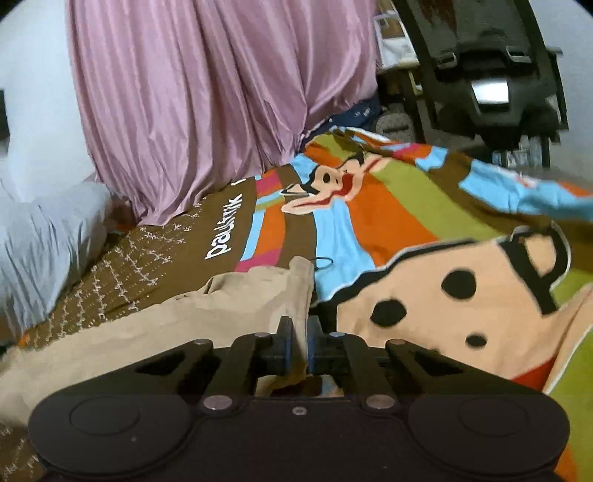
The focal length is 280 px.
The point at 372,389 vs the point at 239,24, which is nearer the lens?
The point at 372,389, by the look of it.
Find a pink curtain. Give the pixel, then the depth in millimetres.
207,111, 1084 mm
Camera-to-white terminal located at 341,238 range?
I can't spot any white terminal.
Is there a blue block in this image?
no
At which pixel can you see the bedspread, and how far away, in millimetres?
388,207, 420 mm
